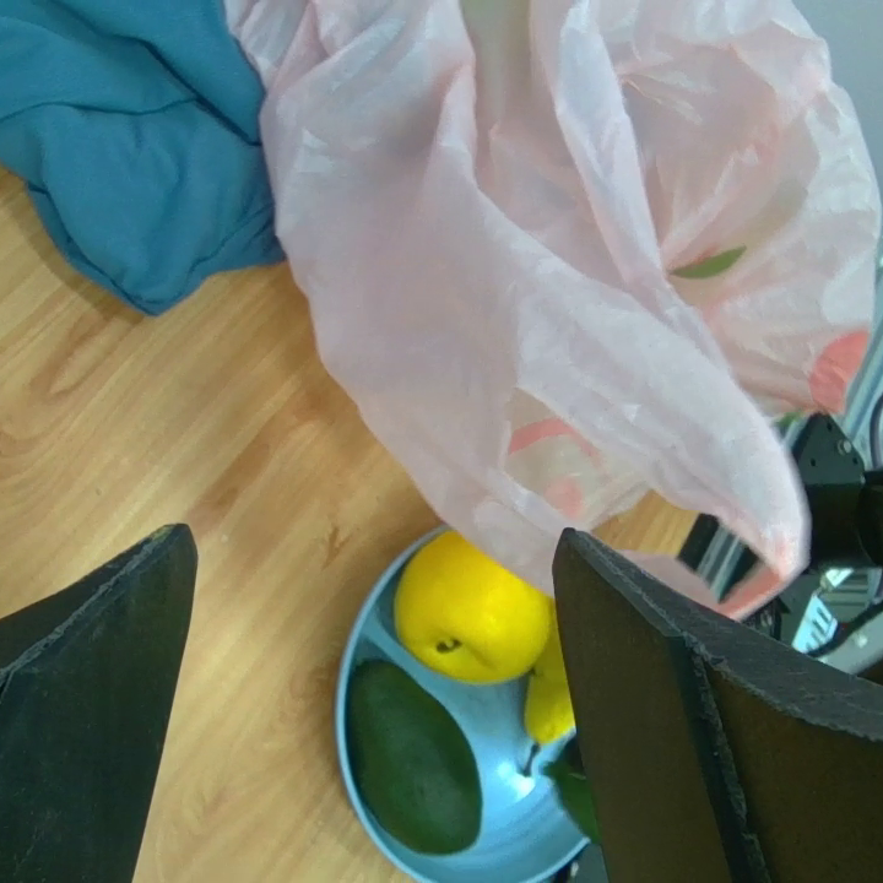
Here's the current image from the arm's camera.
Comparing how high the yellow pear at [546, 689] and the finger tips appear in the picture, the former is lower.
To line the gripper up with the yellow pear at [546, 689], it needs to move 9.5 cm to the right.
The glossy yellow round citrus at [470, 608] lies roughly 24.4 cm from the fingertips.
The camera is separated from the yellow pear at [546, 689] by 45.1 cm.
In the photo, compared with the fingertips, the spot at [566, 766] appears lower.
